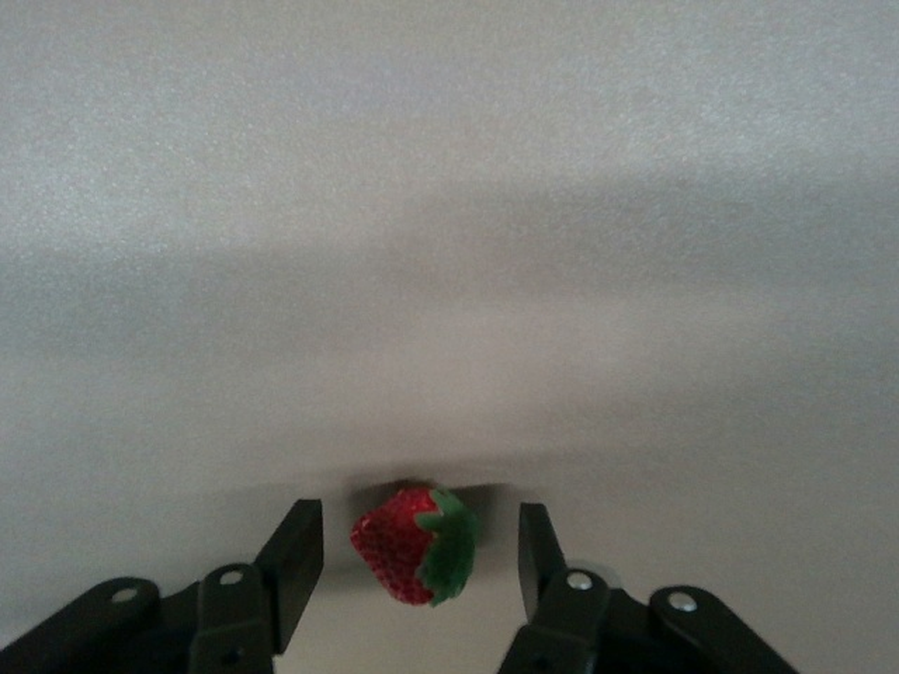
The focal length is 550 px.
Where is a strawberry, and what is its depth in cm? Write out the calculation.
Position in the image: (416, 539)
Opposite edges: (390, 499), (458, 592)
Apparent span = sqrt((458 - 390)^2 + (592 - 499)^2) = 115 px
Real span ≈ 3.2 cm
Depth = focal length * real span / apparent span = 550 * 3.2 / 115 = 15.3 cm
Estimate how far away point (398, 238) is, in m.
0.145
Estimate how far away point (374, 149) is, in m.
0.139
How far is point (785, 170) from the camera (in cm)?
14.2
